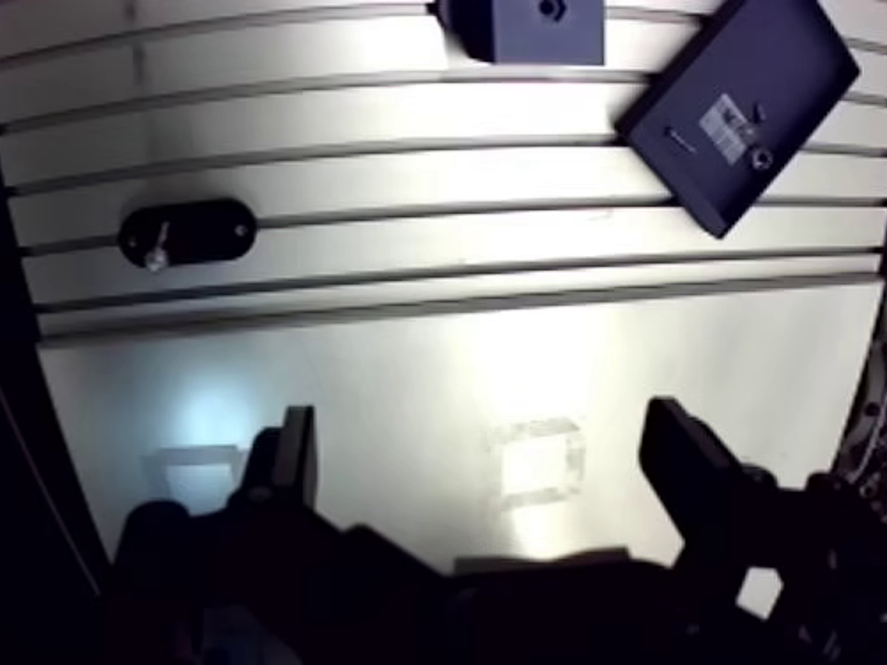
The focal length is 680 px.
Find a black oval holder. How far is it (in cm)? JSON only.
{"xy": [186, 232], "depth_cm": 47.8}
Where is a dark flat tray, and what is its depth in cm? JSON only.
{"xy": [794, 73], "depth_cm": 45.1}
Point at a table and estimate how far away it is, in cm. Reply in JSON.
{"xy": [377, 361], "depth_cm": 53.8}
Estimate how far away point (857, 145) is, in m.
0.490
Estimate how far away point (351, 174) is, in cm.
48.2
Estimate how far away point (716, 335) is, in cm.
54.9
